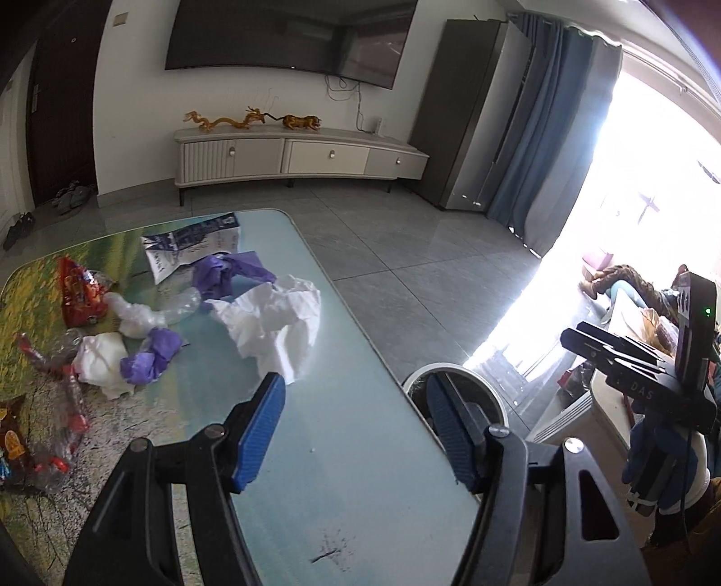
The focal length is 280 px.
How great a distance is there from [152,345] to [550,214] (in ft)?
8.616

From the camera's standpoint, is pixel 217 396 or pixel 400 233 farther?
pixel 400 233

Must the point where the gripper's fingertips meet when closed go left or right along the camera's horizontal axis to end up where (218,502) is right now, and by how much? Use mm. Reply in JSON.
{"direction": "left", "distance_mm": 31}

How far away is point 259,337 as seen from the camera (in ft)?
0.783

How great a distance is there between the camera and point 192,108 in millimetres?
1087

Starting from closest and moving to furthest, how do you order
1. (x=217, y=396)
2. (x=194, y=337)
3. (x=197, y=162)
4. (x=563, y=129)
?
(x=217, y=396), (x=194, y=337), (x=197, y=162), (x=563, y=129)

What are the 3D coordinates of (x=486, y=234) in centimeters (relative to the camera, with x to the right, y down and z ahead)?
(102.6, -54.6, 197.0)

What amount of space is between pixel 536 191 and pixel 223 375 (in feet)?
8.707

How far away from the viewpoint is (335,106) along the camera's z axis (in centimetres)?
157.1

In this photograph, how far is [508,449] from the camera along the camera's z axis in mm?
62

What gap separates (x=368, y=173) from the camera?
1.814m

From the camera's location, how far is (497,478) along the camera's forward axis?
0.176ft

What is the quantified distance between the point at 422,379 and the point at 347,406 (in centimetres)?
33.8

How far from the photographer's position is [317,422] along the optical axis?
0.697ft

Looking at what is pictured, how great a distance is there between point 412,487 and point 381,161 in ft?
6.479

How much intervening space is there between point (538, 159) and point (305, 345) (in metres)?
2.599

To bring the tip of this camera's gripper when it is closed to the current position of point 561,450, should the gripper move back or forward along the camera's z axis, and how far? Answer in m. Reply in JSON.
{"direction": "back", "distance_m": 0.073}

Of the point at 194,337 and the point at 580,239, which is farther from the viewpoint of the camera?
the point at 580,239

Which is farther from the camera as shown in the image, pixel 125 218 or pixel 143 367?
pixel 125 218

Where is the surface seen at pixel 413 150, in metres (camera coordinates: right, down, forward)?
(0.447, -1.195, 1.890)

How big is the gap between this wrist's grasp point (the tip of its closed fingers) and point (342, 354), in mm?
140

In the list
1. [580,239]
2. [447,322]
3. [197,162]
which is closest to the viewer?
[447,322]

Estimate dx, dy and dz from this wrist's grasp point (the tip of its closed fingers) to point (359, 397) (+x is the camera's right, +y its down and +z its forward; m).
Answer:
(0.003, 0.049, 0.108)

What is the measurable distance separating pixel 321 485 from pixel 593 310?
2.422m

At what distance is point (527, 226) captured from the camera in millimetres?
2069

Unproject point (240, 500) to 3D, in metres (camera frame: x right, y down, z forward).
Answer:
(-0.083, 0.141, 0.149)

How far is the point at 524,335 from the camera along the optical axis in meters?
1.138
